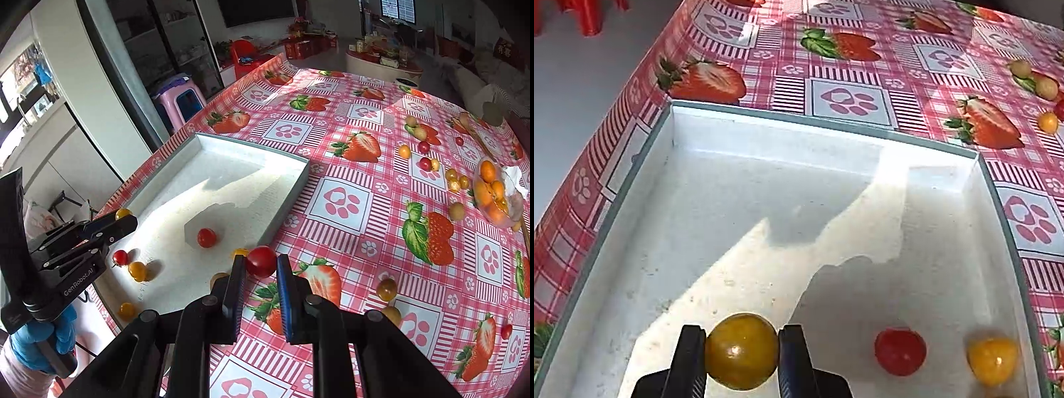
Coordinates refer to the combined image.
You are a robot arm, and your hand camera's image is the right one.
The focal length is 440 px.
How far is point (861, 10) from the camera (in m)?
0.517
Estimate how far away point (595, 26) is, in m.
1.739
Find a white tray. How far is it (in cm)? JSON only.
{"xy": [810, 138], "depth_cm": 27.4}
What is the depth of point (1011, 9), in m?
1.720
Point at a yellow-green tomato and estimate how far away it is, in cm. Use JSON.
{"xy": [742, 352], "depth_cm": 10.9}
